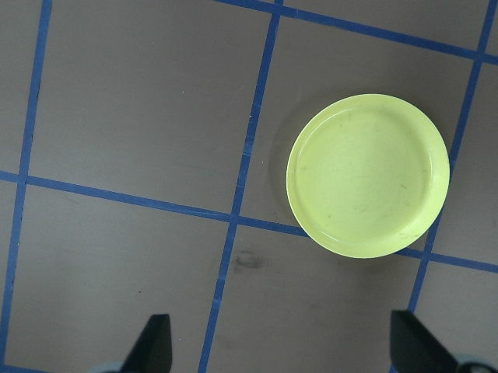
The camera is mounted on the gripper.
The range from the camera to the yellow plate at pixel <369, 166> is 0.42 m.
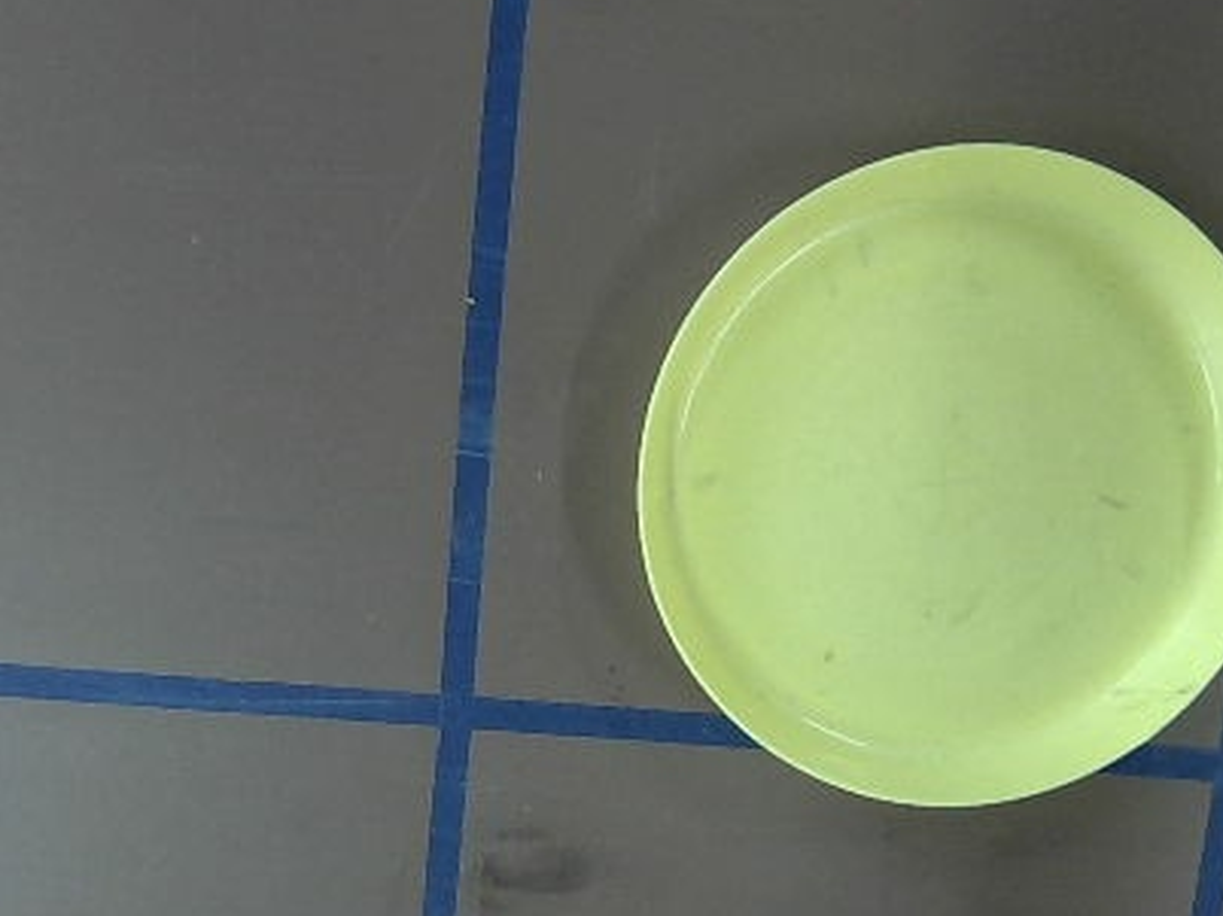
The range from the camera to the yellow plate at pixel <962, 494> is 0.41 m.
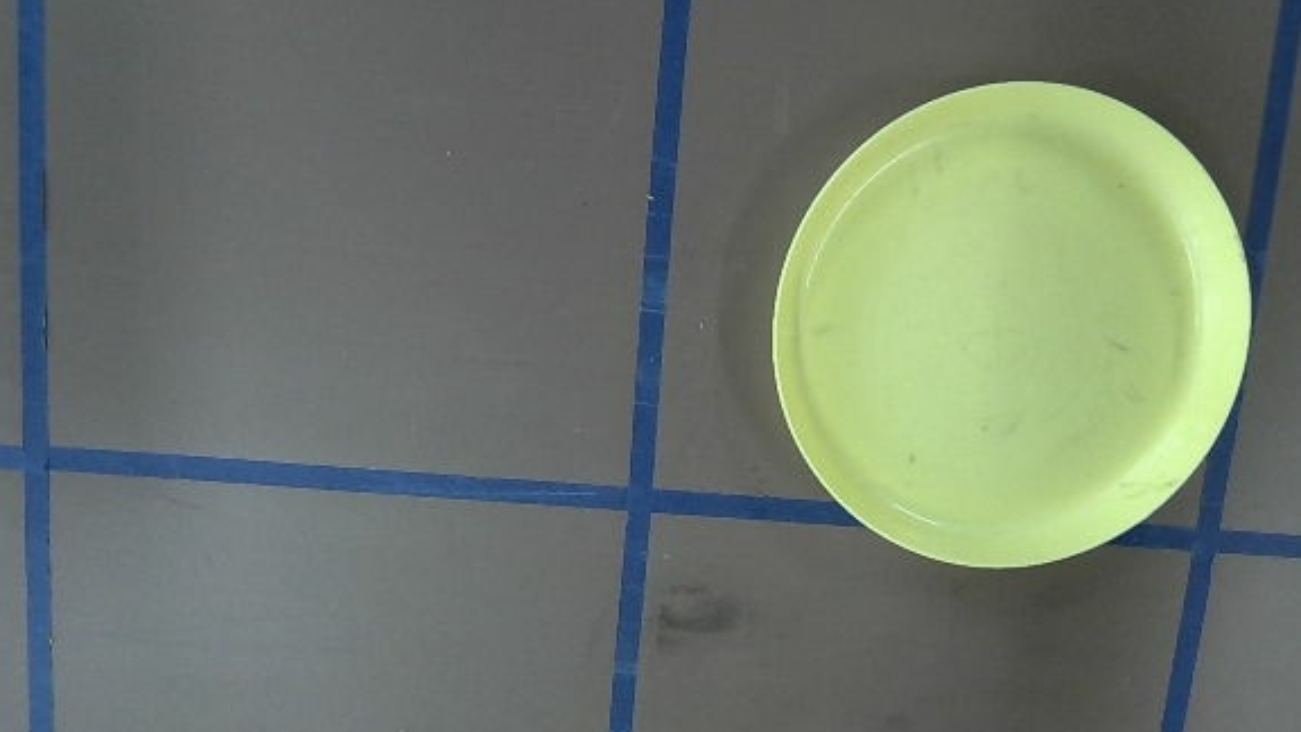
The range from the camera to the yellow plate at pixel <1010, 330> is 0.42 m.
